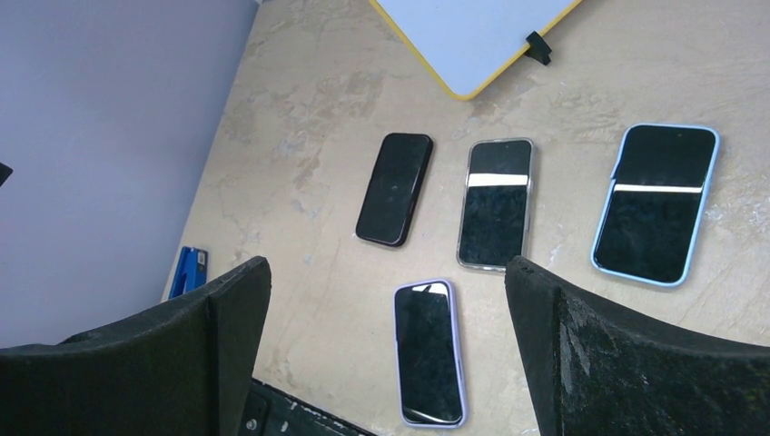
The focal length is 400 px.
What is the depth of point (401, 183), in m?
0.509
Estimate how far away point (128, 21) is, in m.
0.675
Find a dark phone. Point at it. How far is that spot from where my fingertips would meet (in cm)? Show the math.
Where the fingertips would meet: at (388, 264), depth: about 15.0 cm
Dark phone: at (496, 213), depth: about 43.4 cm
Ahead = object depth - fingertip depth = 43.4 - 15.0 = 28.4 cm
Right of the fingertips: about 11.6 cm
Down from the fingertips: about -2.7 cm
Straight-line distance = sqrt(ahead^2 + right^2 + down^2) = sqrt(28.4^2 + 11.6^2 + (-2.7)^2) = 30.8 cm
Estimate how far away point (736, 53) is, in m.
0.367
